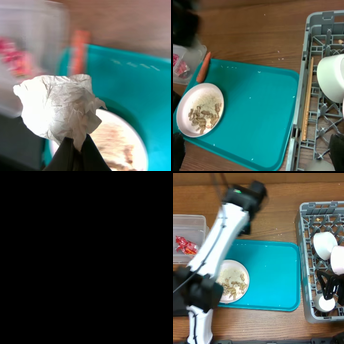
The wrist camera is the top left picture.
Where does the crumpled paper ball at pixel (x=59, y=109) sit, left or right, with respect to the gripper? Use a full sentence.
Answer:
Aligning the TCP with the crumpled paper ball at pixel (x=59, y=109) requires a shift to the left.
